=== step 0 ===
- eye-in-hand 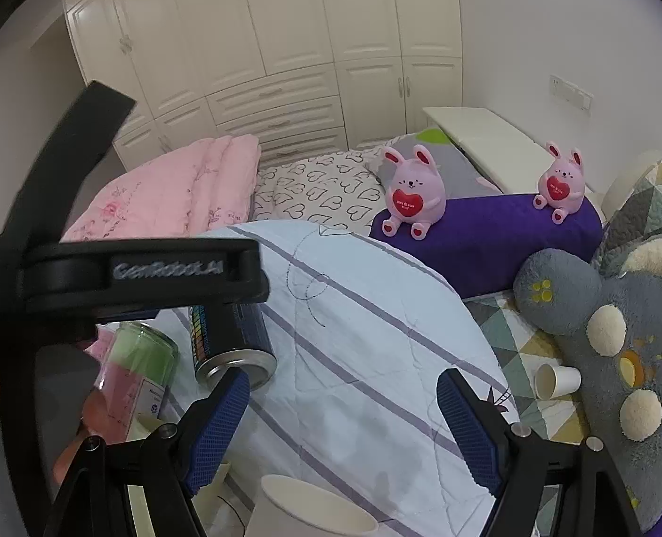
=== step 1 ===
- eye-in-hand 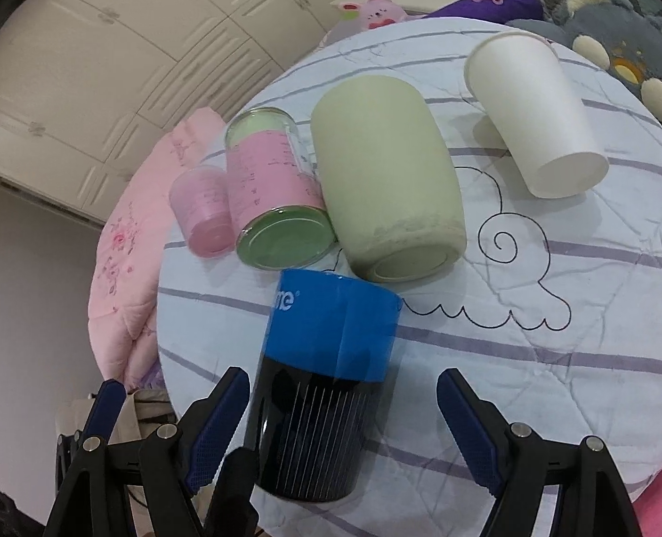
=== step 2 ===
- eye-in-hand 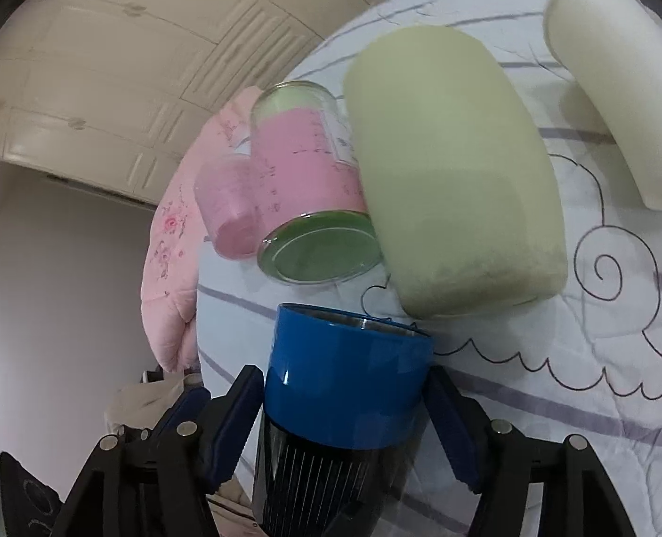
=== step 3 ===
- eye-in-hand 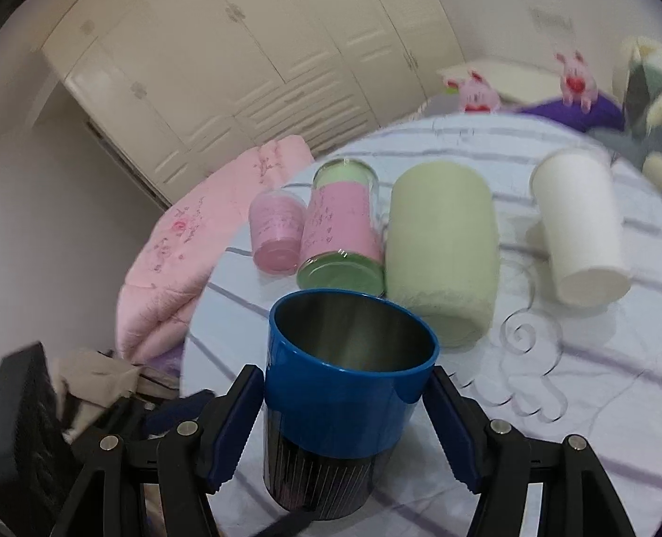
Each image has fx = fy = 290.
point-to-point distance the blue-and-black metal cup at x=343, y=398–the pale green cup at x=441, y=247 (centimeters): 10.0
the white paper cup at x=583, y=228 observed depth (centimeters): 11.5
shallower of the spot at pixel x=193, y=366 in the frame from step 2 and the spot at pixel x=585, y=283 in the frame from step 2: spot at pixel x=585, y=283 in the frame from step 2
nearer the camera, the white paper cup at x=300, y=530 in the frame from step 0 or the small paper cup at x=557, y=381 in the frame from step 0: white paper cup
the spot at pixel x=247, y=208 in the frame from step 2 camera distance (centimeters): 19.3
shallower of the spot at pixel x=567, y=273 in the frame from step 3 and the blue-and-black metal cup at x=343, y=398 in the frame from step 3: blue-and-black metal cup at x=343, y=398 in the frame from step 3
